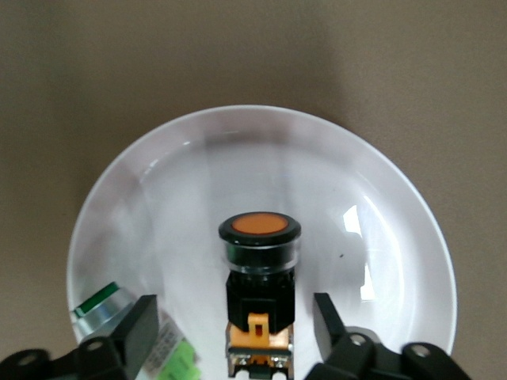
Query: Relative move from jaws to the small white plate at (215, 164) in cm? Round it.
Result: Left 1 cm; up 7 cm; back 0 cm.
